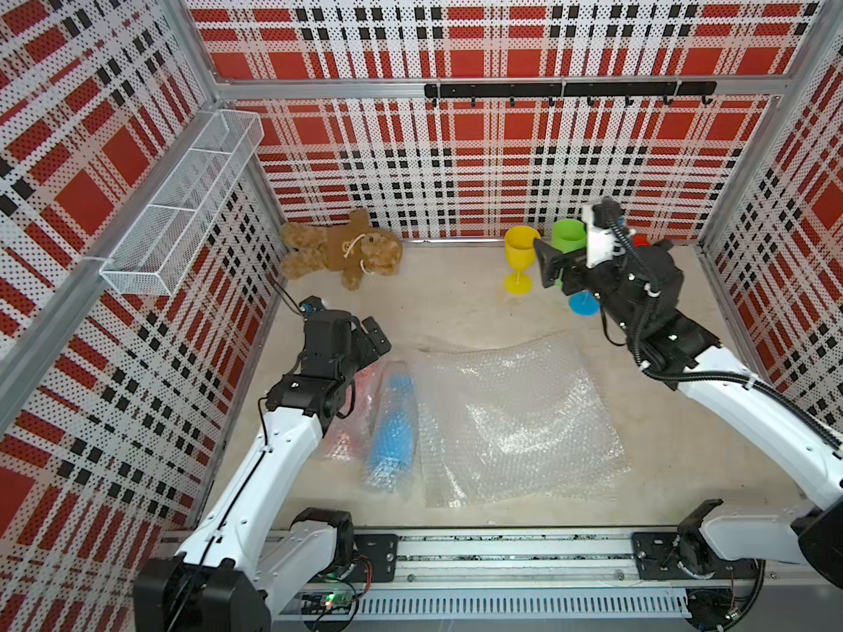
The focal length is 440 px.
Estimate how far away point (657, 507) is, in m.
0.83
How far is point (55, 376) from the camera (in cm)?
58.5
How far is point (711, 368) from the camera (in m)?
0.51
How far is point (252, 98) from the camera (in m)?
0.94
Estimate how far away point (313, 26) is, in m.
0.83
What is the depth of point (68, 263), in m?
0.61
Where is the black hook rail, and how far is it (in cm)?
(590, 90), 90.1 cm
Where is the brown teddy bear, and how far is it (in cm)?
(354, 249), 111.5 cm
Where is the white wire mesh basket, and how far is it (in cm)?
(145, 256), 69.7 cm
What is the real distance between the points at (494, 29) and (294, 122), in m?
0.49
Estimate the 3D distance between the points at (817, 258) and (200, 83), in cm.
128.1
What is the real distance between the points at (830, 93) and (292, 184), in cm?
119.3
